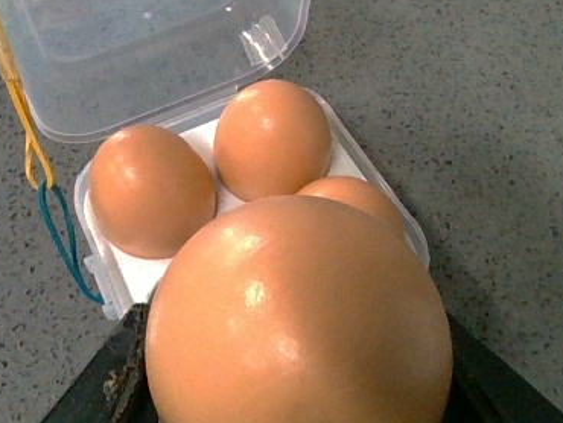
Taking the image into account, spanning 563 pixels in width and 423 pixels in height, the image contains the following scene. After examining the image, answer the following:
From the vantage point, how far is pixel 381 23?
31.7 cm

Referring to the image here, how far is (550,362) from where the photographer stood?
22.3 centimetres

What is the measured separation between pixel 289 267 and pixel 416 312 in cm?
1.7

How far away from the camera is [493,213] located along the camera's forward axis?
256mm

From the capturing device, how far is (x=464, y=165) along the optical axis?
269 millimetres

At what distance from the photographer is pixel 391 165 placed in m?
0.27

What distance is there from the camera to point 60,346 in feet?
0.71

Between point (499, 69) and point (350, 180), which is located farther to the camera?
point (499, 69)

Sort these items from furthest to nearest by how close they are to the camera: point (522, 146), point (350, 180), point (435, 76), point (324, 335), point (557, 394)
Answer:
point (435, 76) > point (522, 146) > point (557, 394) > point (350, 180) > point (324, 335)

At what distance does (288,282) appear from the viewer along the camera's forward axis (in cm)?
7.6

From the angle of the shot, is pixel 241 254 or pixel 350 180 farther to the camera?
pixel 350 180

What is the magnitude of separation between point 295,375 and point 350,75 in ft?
0.79

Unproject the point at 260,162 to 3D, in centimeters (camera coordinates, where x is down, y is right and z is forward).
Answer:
(-1.7, -0.7, 20.3)

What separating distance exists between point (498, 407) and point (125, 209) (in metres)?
0.14

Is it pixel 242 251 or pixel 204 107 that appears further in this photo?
pixel 204 107

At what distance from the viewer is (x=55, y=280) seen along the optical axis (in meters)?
0.23

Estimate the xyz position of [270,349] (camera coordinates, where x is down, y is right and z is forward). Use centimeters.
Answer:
(1.6, -0.1, 7.3)

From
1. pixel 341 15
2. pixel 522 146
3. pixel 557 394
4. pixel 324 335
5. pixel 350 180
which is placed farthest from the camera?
pixel 341 15

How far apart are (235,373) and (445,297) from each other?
0.18 meters

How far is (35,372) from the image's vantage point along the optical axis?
0.21 metres

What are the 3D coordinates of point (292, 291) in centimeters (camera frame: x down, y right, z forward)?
(1.0, 0.1, 7.5)

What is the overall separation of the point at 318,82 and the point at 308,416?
0.24 metres

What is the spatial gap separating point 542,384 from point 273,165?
119 millimetres
